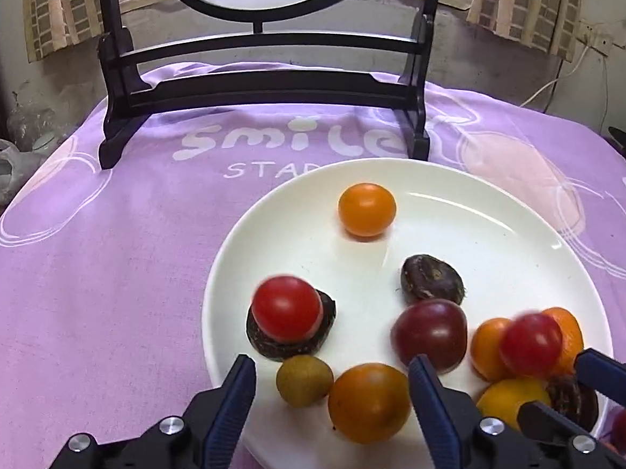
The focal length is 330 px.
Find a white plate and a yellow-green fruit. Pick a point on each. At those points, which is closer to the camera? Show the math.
White plate: pixel (513, 263), depth ≈ 22.6 cm
Yellow-green fruit: pixel (304, 378), depth ≈ 14.4 cm
Compare the depths: 14.4 < 22.6
Closer: yellow-green fruit
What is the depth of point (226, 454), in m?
0.08
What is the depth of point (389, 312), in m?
0.20
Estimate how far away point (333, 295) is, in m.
0.20
